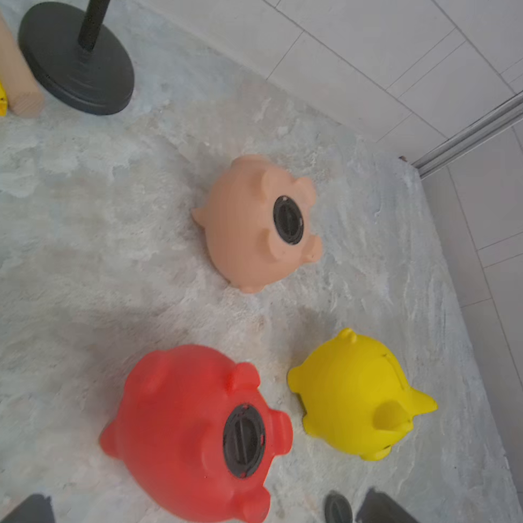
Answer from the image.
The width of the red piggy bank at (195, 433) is 10.6 cm.
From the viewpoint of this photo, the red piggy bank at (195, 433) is 21.4 cm away.
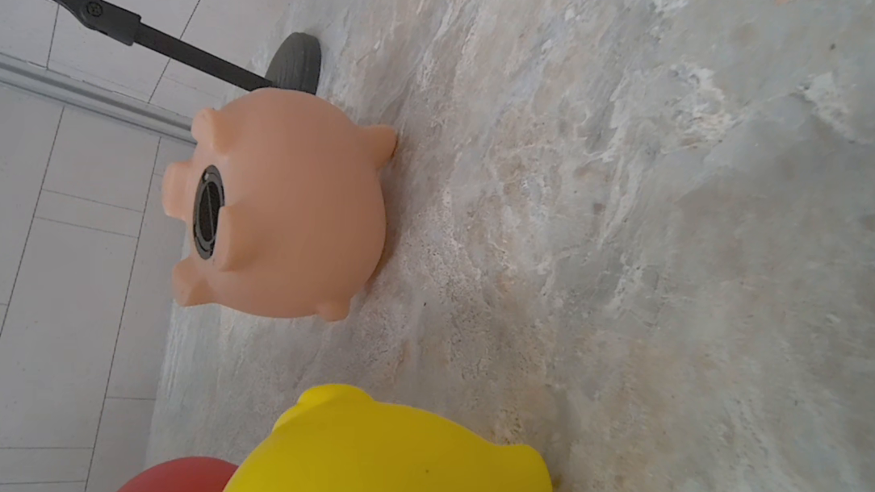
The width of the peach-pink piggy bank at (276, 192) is 12.0 cm.
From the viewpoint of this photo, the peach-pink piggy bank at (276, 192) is 25.6 cm away.
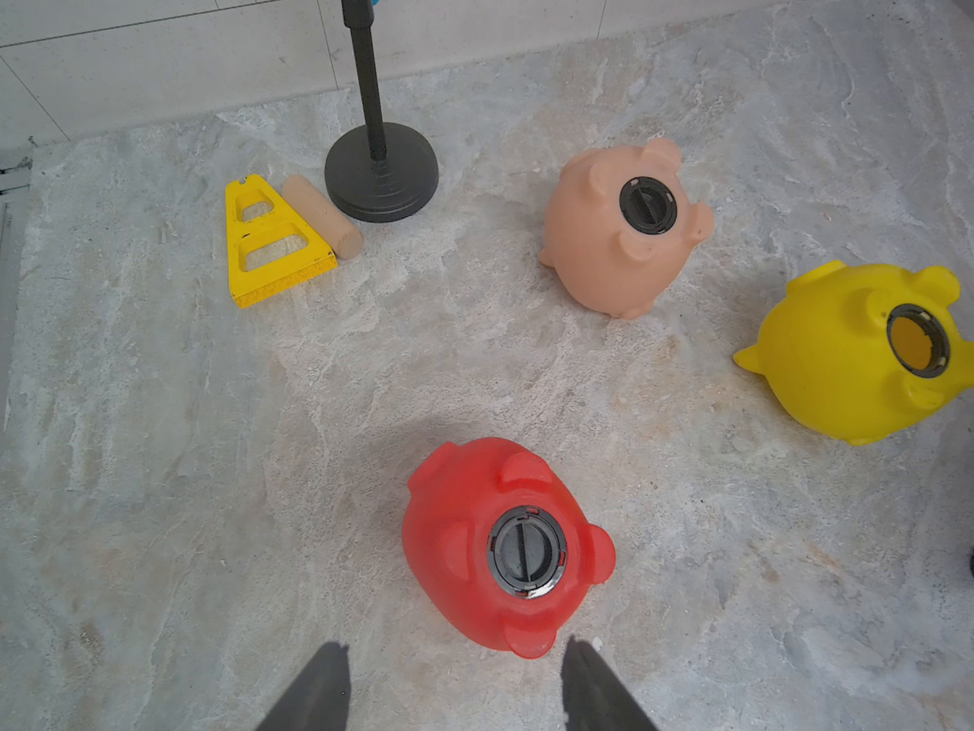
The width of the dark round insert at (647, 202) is 4.0 cm.
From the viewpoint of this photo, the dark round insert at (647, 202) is 31.3 cm away.
